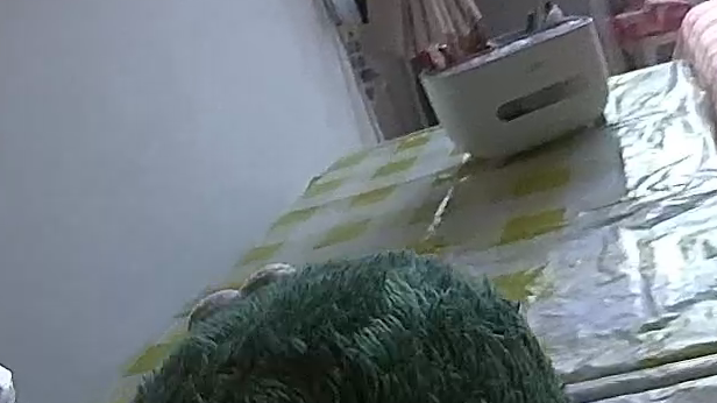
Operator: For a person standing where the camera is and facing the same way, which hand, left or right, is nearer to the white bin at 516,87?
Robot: right
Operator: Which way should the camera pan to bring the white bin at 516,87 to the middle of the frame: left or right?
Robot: right
